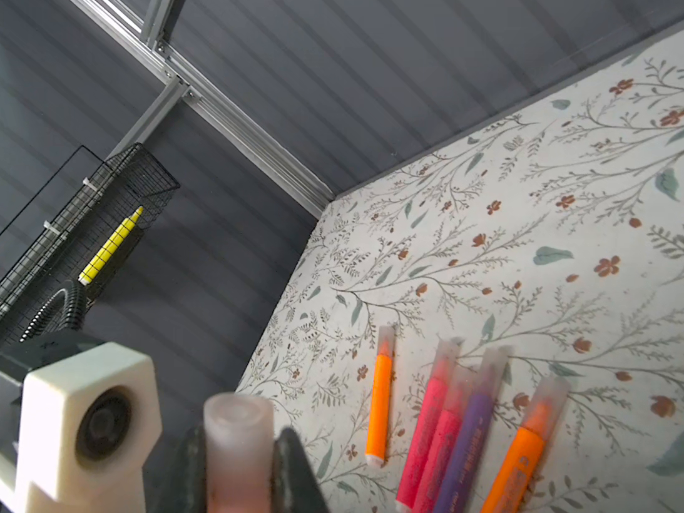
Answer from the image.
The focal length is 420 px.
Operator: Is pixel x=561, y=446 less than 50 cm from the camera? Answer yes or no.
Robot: yes
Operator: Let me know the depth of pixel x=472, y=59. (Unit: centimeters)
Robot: Approximately 57.1 cm.
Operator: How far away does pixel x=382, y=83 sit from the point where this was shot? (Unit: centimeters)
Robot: Around 64.5 cm.
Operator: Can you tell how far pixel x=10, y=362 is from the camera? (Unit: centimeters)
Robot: 10.7 cm, roughly.
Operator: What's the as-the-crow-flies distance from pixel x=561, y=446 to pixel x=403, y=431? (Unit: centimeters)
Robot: 12.6 cm or so.
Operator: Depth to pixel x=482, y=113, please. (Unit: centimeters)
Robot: Its depth is about 63.2 cm.
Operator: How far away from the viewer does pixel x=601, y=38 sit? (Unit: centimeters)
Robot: Around 51.1 cm.
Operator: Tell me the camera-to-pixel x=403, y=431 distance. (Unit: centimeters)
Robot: 39.8 cm from the camera.
